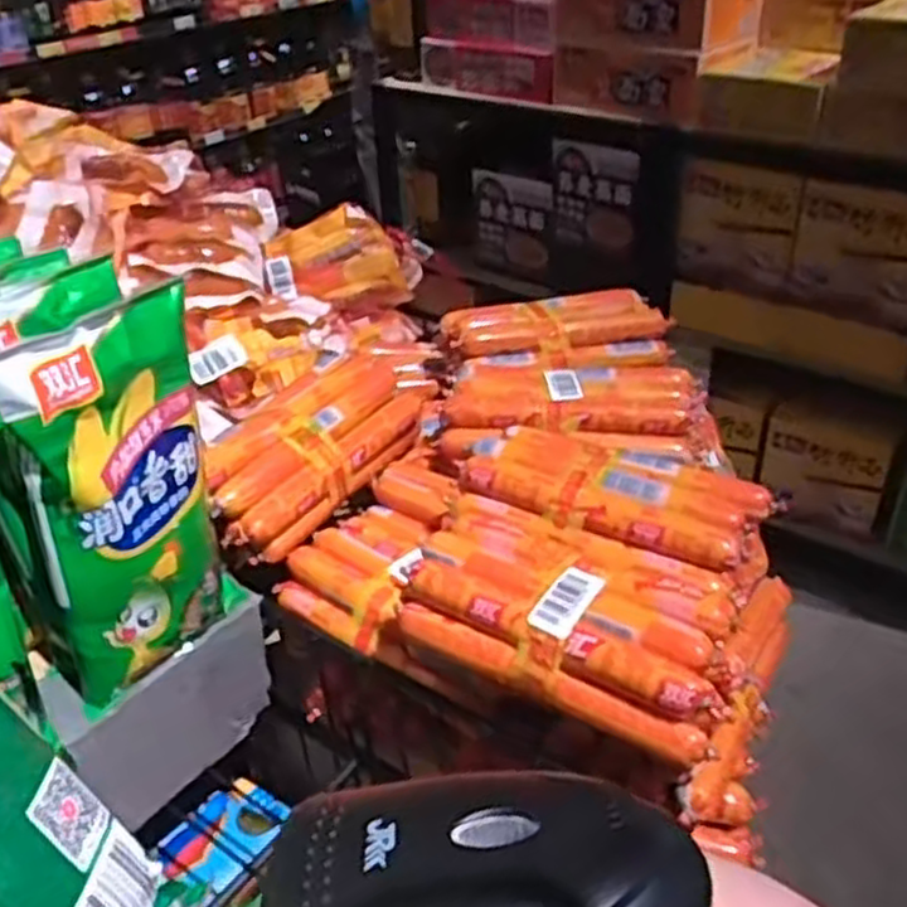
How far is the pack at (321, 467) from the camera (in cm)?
58.9
